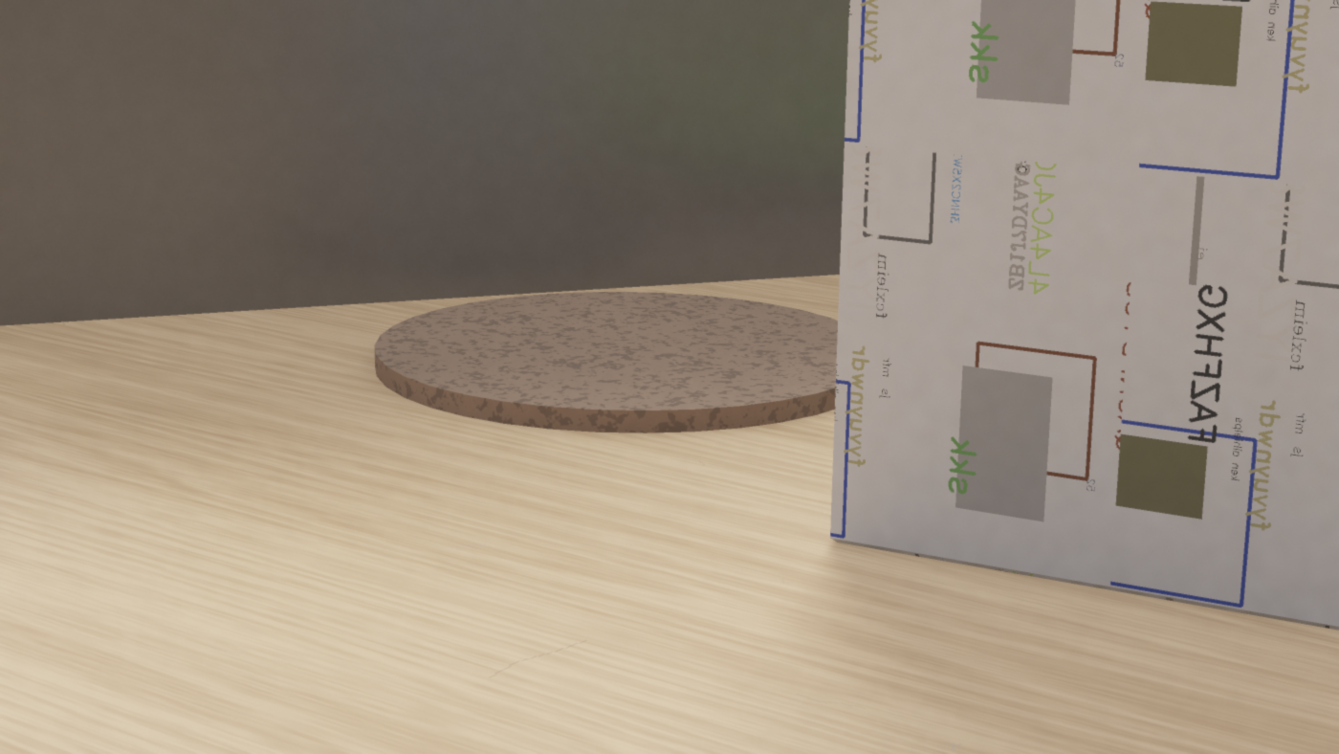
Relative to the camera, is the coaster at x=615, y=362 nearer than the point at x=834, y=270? Yep
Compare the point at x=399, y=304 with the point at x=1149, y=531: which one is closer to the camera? The point at x=1149, y=531
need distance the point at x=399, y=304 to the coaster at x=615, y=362 0.080 m
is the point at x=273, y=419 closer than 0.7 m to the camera Yep
